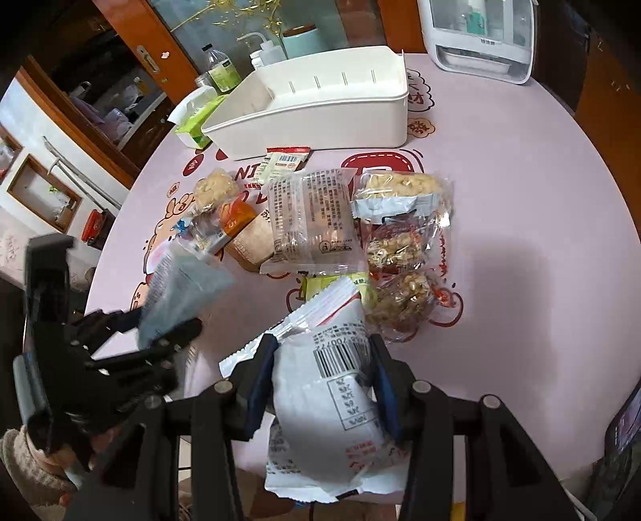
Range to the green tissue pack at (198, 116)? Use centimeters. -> I'd say 39.8 cm.
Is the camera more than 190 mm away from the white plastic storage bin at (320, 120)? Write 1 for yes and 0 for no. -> 1
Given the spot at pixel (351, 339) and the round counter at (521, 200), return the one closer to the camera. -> The closer one is the spot at pixel (351, 339).
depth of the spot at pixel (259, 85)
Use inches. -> 15.8 in, roughly.
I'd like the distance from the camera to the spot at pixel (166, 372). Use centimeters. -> Depth: 11.9 cm.
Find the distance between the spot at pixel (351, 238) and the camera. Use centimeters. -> It's roughly 22.2 cm from the lens.
